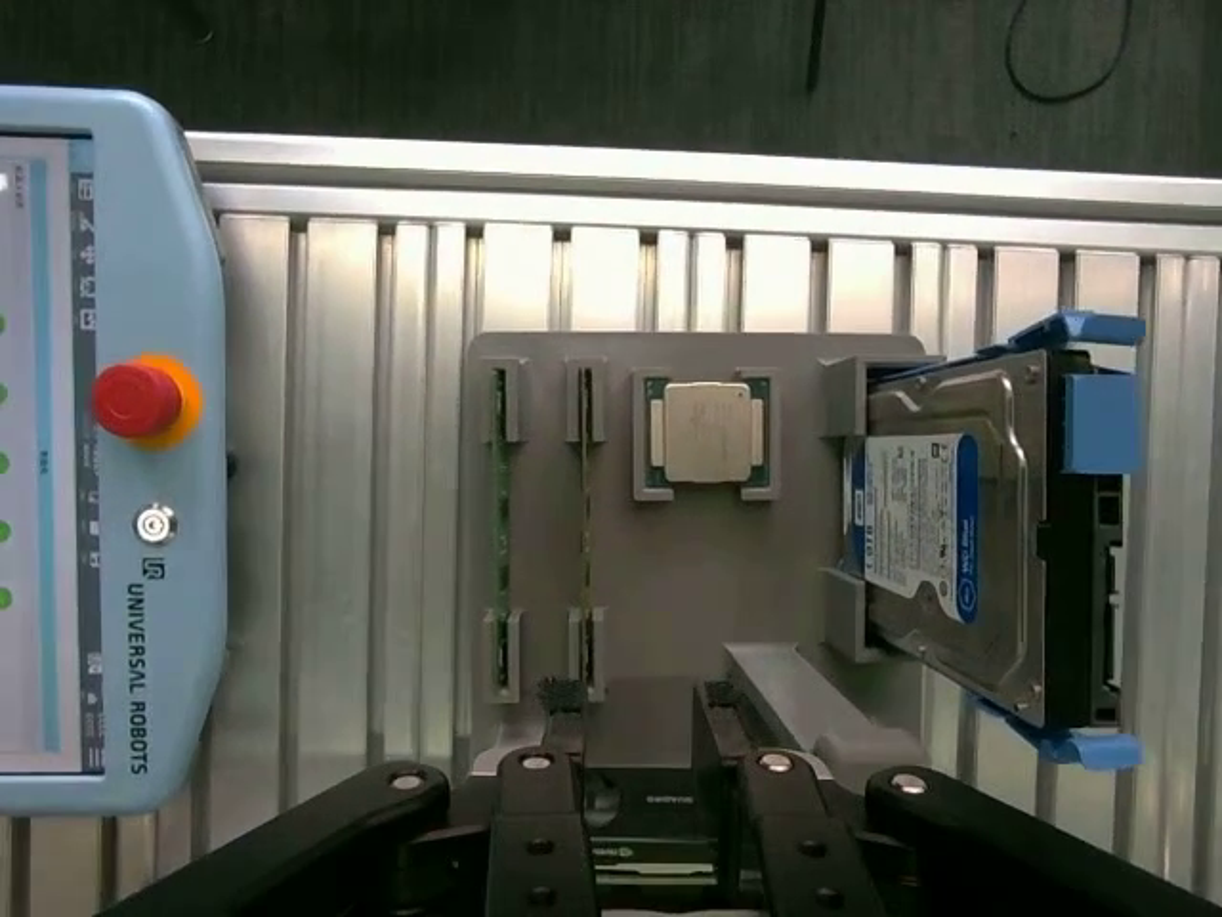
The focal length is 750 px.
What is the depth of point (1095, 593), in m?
0.197
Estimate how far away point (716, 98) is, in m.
1.190
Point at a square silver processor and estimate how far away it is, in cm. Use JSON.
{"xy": [703, 430], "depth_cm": 32.6}
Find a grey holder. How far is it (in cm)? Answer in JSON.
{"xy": [611, 362], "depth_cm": 33.8}
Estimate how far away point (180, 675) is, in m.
0.305
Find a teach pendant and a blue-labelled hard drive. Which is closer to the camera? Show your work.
Teach pendant: at (98, 459), depth ≈ 30.1 cm
Blue-labelled hard drive: at (951, 528), depth ≈ 24.1 cm
Comparison: 24.1 < 30.1
Closer to the camera: blue-labelled hard drive
